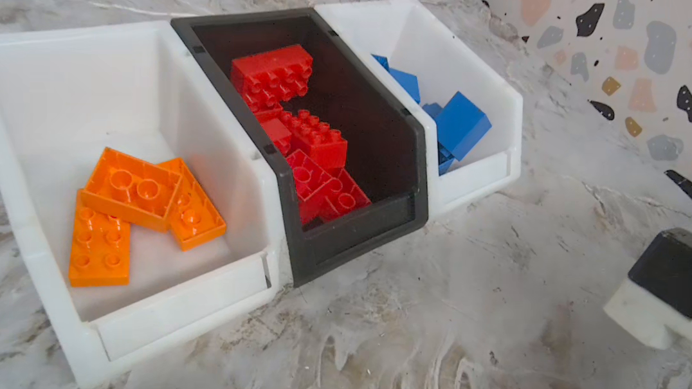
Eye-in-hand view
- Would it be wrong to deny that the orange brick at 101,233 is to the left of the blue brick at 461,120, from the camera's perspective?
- Yes
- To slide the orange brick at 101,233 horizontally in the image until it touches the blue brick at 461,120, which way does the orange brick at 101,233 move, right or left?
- Right
